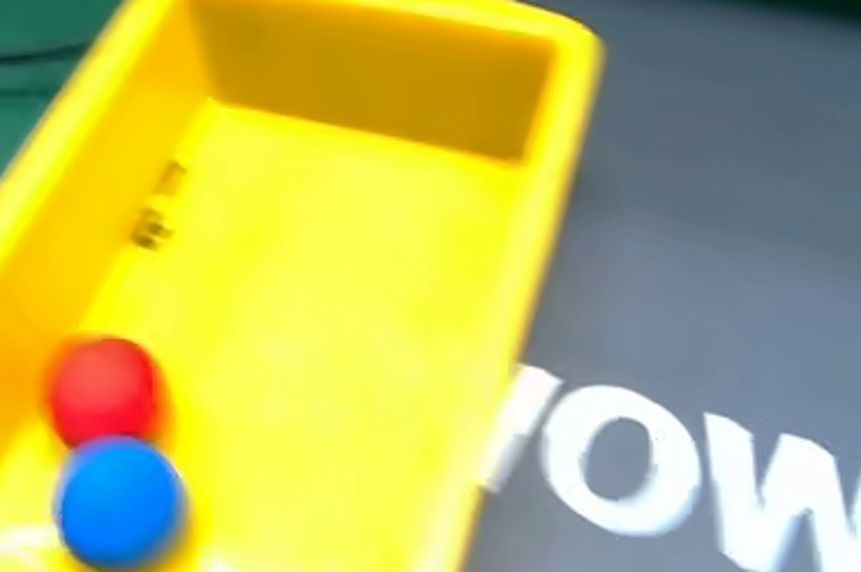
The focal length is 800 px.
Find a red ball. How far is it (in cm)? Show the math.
Position in the image: (107, 388)
Edge pixels: (47, 392), (160, 392)
Span in pixels = 160 − 47 = 113 px
Physical span ≈ 3.1 cm
Depth = focal length × physical span / span in pixels = 800 × 3.1 / 113 = 21.9 cm
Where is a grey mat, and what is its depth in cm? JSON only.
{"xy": [825, 201], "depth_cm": 27.3}
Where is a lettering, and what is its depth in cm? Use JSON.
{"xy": [730, 492], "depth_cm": 22.8}
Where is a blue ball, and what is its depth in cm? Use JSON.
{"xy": [121, 501], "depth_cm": 20.6}
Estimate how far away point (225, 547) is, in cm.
22.4
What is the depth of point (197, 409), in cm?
24.4
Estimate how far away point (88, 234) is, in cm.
25.0
